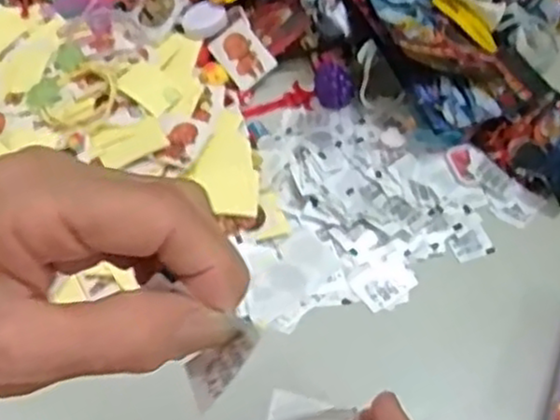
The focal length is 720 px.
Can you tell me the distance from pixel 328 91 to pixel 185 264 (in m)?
0.296

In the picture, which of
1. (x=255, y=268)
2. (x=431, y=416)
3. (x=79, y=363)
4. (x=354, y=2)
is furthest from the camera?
(x=354, y=2)

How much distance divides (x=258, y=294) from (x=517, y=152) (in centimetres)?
19.3

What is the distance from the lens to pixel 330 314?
0.410 meters

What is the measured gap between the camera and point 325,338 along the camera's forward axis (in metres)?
0.403

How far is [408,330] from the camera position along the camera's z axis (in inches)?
15.97

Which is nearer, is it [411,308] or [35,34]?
[411,308]

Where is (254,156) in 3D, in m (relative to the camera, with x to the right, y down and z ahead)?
(-0.017, -0.034, 0.460)

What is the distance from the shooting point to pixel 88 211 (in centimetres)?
18.6

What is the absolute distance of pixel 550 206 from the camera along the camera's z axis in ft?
1.460

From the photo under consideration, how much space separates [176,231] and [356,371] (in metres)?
0.229

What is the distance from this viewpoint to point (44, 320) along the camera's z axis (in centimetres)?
18.5

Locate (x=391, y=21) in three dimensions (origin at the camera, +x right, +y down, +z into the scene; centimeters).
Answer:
(7.0, -11.9, 46.1)

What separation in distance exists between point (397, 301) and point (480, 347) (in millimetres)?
52

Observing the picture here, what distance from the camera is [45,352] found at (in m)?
0.183

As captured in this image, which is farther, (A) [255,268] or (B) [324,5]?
(B) [324,5]

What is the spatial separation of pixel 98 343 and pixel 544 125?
37.3 cm

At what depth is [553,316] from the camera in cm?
40.8

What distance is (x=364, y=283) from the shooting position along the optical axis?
1.374ft

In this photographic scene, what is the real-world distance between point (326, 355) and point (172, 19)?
0.256 metres

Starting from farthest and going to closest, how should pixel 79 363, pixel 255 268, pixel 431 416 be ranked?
pixel 255 268
pixel 431 416
pixel 79 363

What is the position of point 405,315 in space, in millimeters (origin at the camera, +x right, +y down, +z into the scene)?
(71, 60, 410)

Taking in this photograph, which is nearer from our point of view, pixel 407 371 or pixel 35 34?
pixel 407 371
